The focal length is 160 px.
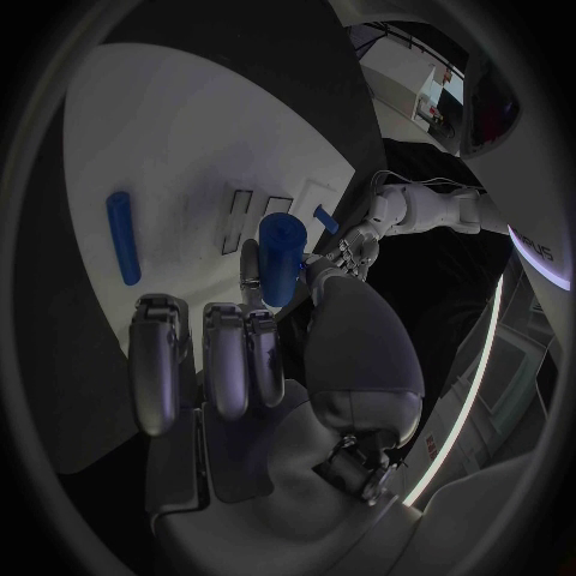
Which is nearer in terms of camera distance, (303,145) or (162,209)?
(162,209)

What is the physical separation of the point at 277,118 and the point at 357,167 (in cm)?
25.4

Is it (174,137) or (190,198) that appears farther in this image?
(190,198)

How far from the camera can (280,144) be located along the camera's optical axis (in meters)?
0.13

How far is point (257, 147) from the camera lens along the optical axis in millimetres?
118

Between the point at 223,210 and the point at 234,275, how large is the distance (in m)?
0.09

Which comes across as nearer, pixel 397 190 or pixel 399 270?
pixel 397 190

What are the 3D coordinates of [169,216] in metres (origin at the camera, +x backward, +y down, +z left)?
(-0.097, -0.042, 0.083)

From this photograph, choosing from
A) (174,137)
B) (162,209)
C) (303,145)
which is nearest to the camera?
(174,137)

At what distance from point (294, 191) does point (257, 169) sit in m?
0.07

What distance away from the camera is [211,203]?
0.12 meters

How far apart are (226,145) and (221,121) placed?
0.02 m

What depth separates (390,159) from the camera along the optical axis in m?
0.95

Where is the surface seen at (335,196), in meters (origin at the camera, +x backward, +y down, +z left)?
(-0.288, -0.142, -0.101)

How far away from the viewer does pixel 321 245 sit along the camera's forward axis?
16.19 inches

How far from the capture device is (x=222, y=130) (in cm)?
8.9

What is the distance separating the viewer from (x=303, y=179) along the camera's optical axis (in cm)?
18.9

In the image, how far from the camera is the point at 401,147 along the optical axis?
897 mm

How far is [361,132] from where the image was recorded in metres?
0.21

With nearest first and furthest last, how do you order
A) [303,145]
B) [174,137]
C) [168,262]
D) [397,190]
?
1. [174,137]
2. [168,262]
3. [303,145]
4. [397,190]

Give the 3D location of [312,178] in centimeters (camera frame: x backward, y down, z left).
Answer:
(-20.2, -12.0, -4.0)

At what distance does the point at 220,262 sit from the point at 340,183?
246mm

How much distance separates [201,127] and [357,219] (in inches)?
23.04
